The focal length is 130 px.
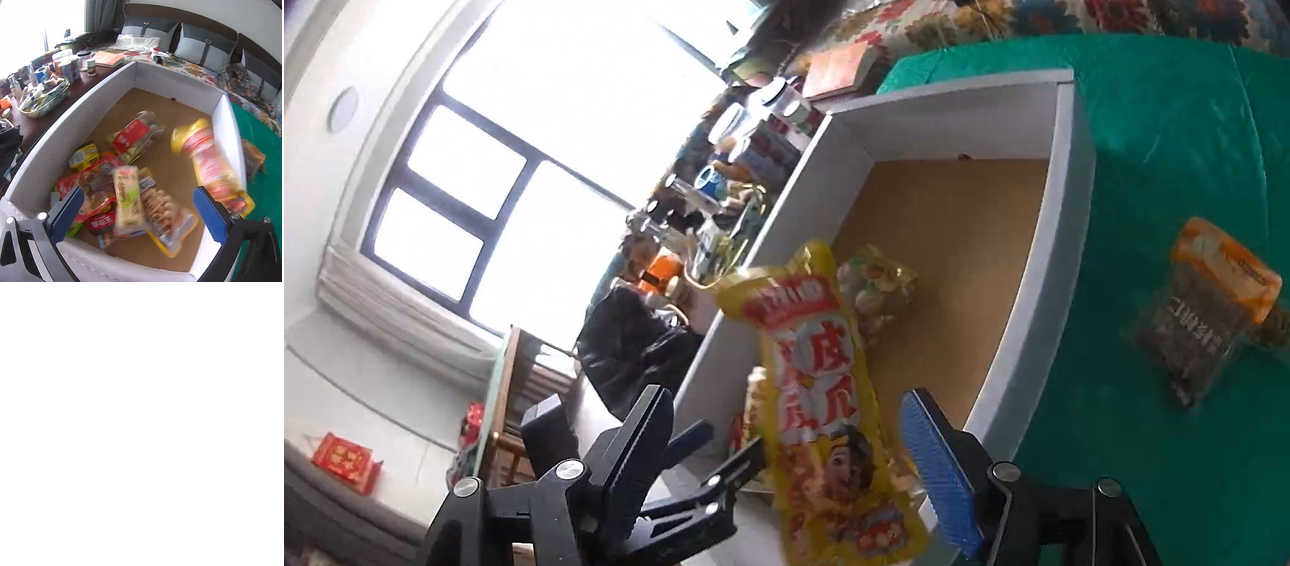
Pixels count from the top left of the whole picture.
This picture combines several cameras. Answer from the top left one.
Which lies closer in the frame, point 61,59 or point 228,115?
point 228,115

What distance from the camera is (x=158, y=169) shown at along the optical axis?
0.858 ft

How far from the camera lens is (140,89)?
442mm

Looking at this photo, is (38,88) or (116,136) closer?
(116,136)

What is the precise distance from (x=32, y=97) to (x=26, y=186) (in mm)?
424

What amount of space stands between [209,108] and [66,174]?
44.9cm

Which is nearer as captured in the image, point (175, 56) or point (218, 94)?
point (218, 94)

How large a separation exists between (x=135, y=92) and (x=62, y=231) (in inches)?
16.91

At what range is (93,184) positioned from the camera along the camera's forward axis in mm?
185

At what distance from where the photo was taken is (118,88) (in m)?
0.349

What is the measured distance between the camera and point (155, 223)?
0.572 ft

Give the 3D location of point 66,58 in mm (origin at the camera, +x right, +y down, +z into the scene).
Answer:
(-380, -438, 514)

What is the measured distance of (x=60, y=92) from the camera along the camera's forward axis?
436mm

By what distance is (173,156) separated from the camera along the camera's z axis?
289 mm

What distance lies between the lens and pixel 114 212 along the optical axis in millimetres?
180

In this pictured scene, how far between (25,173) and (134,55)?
110.2 cm

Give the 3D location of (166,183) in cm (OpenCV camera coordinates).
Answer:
(5.0, 8.1, 24.5)
